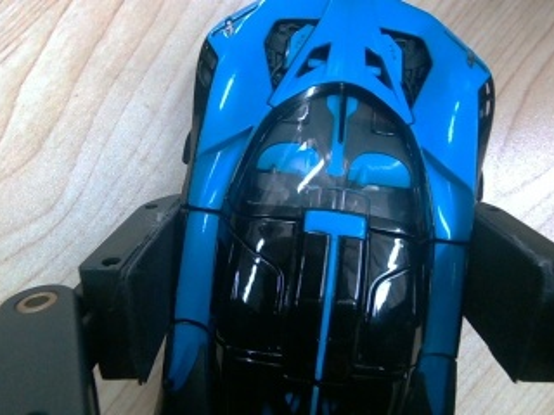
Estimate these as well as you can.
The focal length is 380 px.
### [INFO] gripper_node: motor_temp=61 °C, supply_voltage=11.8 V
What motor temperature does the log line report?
The log line reports a motor temperature of 61 °C.

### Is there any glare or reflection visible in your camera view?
Yes, bright reflections show on the glossy surfaces.

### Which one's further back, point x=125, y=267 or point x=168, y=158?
Point x=168, y=158.

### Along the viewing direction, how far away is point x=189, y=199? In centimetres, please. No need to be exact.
8 cm.

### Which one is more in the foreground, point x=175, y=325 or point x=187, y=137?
Point x=175, y=325.

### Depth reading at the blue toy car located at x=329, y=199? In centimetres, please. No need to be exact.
7 cm.

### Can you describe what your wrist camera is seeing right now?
I see a glossy blue and black toy car from above, with a dark gripper jaw on either side of it. It is over a light surface with a wood-grain pattern.

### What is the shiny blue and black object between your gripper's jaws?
A toy car

